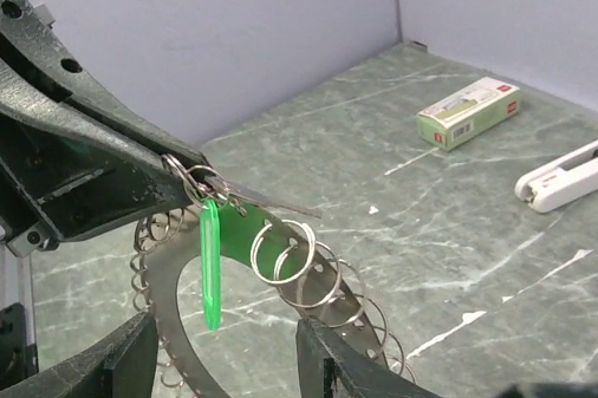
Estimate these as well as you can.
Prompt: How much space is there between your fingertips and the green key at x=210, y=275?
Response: 2.4 centimeters.

